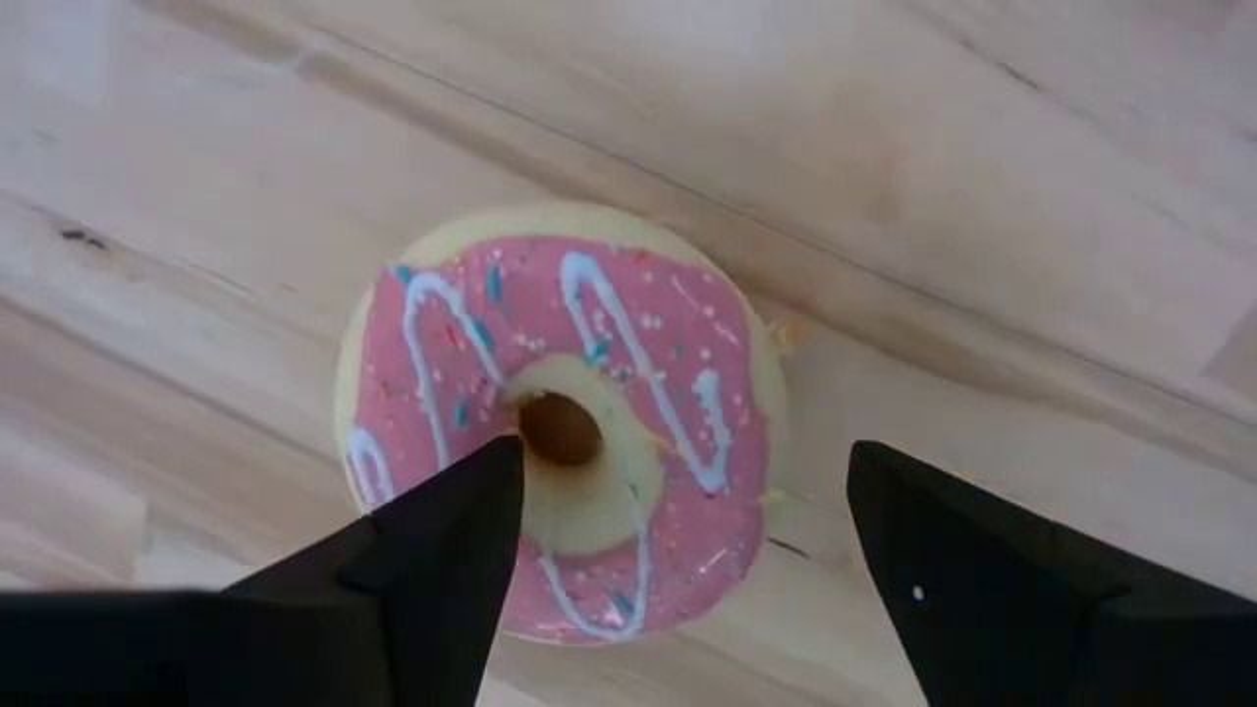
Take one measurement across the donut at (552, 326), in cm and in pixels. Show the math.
Actual size ~ 7.8 cm
Opposite edges: (391, 263), (750, 566)
Apparent size = sqrt((750 - 391)**2 + (566 - 263)**2) = 470 px
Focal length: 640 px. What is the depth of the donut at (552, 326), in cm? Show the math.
Depth = focal length * actual size / apparent size = 640 * 7.8 / 470 = 10.6 cm
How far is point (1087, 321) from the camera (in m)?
0.113
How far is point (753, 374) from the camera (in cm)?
10.1
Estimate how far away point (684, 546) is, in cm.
10.5
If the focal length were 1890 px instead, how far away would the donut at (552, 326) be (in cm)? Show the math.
Depth = focal length * actual size / apparent size = 1890 * 7.8 / 470 = 31.4 cm
